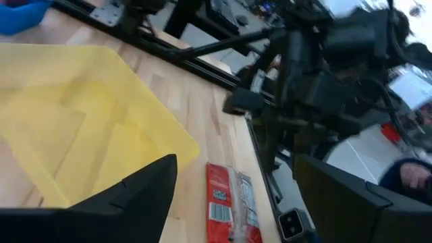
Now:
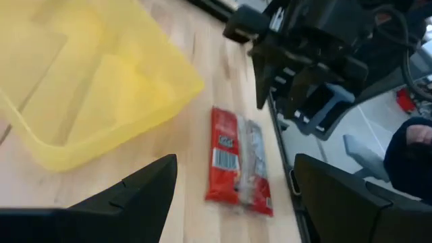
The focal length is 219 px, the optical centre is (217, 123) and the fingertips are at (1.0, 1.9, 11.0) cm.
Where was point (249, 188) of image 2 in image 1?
[243, 237]
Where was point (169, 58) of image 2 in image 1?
[169, 126]
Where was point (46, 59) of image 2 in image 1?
[70, 134]
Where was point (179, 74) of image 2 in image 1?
[178, 139]
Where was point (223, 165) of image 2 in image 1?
[218, 217]
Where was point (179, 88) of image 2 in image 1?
[177, 150]
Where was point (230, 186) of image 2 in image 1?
[225, 237]
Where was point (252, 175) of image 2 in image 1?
[245, 224]
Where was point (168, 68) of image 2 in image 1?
[168, 134]
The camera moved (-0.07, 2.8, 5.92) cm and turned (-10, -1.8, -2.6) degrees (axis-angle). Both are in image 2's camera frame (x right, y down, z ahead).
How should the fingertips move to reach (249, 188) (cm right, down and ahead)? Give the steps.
Match in image 1: (243, 237)
Lens distortion: small
With the camera's turn undone = (243, 237) rotated by (10, 1.8, 2.6) degrees = (244, 193)
Shift in x = 244 − 249 = -5 px, too small to triangulate
Depth ≈ 29.0 cm
Right of the camera = (x − centre x) × depth ÷ focal length = (249 − 217) × 29.0 ÷ 219 = 4.2 cm
Down from the camera = (y − centre y) × depth ÷ focal length = (188 − 123) × 29.0 ÷ 219 = 8.6 cm
From the fingertips = (right, down, depth) − fingertips = (4.2, 8.6, 29.0) − (1.0, 1.9, 11.0) = (3.2, 6.7, 18.0) cm
Between the fingers? no
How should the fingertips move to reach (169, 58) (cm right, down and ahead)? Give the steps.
Match in image 1: (169, 126)
Lens distortion: small
With the camera's turn undone = (169, 126) rotated by (10, 1.8, 2.6) degrees = (176, 86)
Shift in y = 86 − 58 = 28 px
Pixels from centre = 86 − 123 = -37 px
Depth = (focal length × move down − pixels from centre × move ahead) ÷ shift = (219 × 2.8 − (-37) × 5.92) ÷ 28 = (613.2 − (-219.04)) ÷ 28 = 832.24 ÷ 28 = 29.7 cm
Right of the camera = (x − centre x) × depth ÷ focal length = (169 − 217) × 29.7 ÷ 219 = -6.5 cm
Down from the camera = (y − centre y) × depth ÷ focal length = (58 − 123) × 29.7 ÷ 219 = -8.8 cm
From the fingertips = (right, down, depth) − fingertips = (-6.5, -8.8, 29.7) − (1.0, 1.9, 11.0) = (-7.5, -10.7, 18.7) cm
Between the fingers? no
